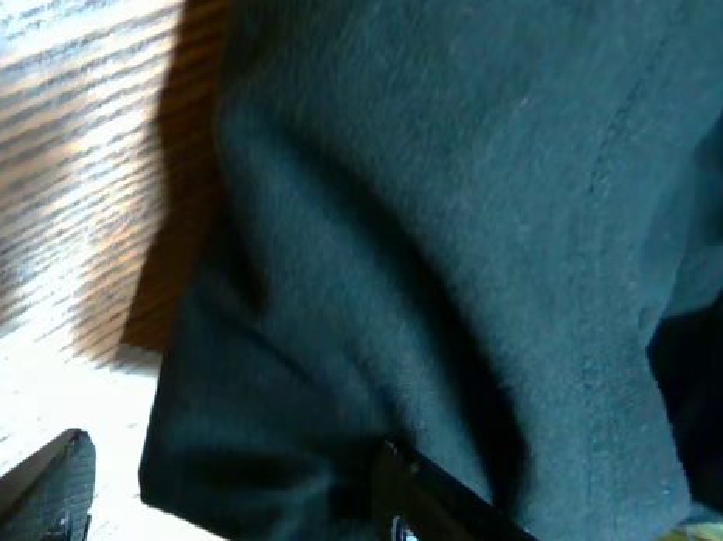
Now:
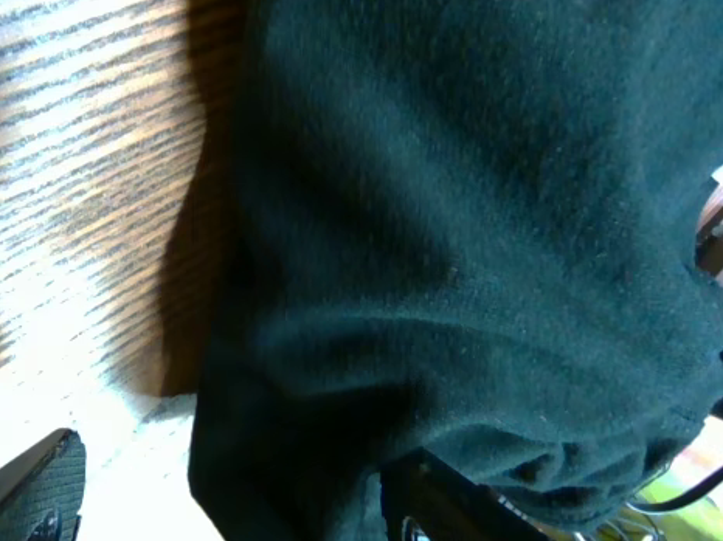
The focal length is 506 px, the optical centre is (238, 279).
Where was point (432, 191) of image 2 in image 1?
[268, 300]
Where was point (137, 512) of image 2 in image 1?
out of view
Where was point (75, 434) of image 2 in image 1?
on the gripper
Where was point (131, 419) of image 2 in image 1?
hidden
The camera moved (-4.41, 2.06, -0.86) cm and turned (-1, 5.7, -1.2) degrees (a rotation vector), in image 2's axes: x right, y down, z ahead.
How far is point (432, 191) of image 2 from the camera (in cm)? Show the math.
Same point in image 1: (268, 300)
Lens distortion: small
With the camera's turn undone = (268, 300) rotated by (1, -5.7, 1.2) degrees = (217, 291)
Shift in x = 217 − 432 = -215 px
Pixels from centre = 217 − 238 = -21 px
Depth = (focal length × move right − pixels from centre × move ahead) ÷ shift = (506 × (-4.41) − (-21) × (-0.86)) ÷ (-215) = (-2231.46 − 18.06) ÷ (-215) = -2249.52 ÷ (-215) = 10.5 cm
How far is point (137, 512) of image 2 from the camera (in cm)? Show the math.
Same point in image 1: out of view, so can't triangulate
Depth ≈ 14.3 cm
